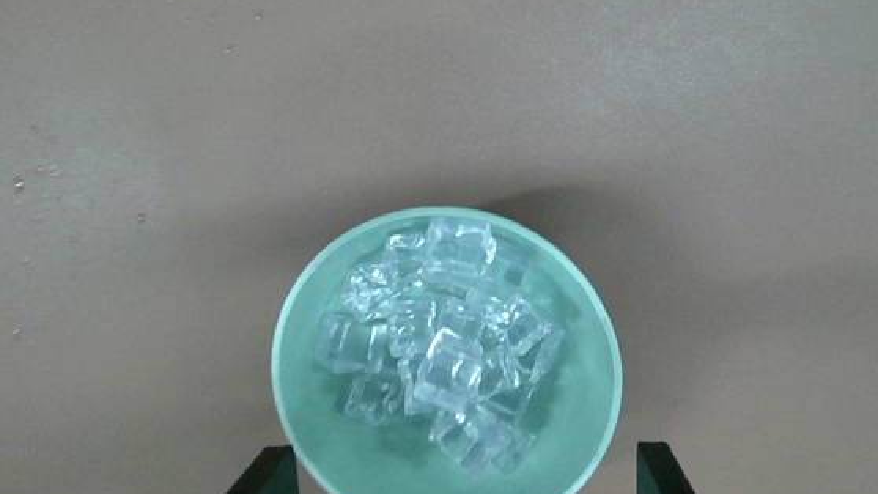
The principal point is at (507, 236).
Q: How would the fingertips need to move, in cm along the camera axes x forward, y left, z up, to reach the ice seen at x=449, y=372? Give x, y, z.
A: [9.3, 1.4, 0.3]
